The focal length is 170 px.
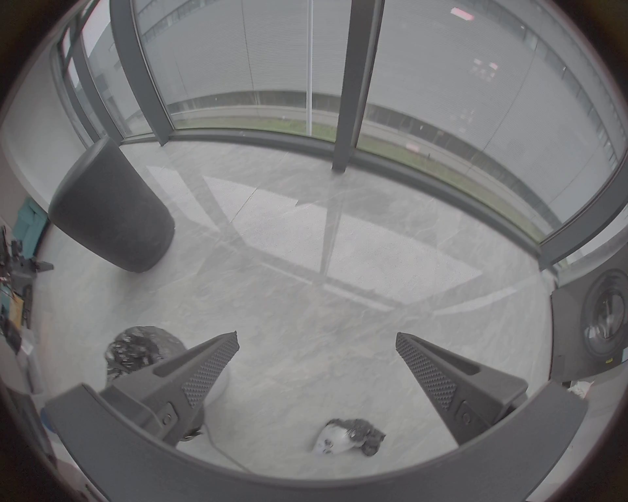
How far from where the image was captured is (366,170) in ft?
2.546

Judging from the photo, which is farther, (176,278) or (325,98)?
(325,98)

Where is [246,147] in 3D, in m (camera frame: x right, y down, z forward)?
(-0.394, -0.601, 0.855)

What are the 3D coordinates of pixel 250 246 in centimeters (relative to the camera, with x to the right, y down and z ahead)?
(-22.4, -1.5, 57.5)

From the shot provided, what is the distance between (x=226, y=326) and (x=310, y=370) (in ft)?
0.919

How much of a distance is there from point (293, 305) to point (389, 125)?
32.31 inches

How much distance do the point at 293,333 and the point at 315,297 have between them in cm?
12.5

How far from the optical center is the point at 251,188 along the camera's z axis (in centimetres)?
70.0

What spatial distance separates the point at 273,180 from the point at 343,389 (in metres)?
0.822

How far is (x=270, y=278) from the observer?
0.528 meters

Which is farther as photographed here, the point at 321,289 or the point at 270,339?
the point at 321,289

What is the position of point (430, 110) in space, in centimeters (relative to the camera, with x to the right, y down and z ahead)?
(46.2, -55.7, 46.8)

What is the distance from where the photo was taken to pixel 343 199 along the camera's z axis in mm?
681

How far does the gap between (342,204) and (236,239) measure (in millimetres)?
431

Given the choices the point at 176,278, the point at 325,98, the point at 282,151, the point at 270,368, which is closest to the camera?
the point at 270,368

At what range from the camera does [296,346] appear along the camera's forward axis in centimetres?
43.9

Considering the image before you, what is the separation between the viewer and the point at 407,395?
36.8cm

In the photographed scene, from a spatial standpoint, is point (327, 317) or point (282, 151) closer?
point (327, 317)

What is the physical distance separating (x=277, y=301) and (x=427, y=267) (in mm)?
540

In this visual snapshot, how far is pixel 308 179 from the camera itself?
2.399 feet

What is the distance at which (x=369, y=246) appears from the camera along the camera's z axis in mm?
586

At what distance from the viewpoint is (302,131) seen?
794 mm

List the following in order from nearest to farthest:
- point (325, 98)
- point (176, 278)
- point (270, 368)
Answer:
1. point (270, 368)
2. point (176, 278)
3. point (325, 98)
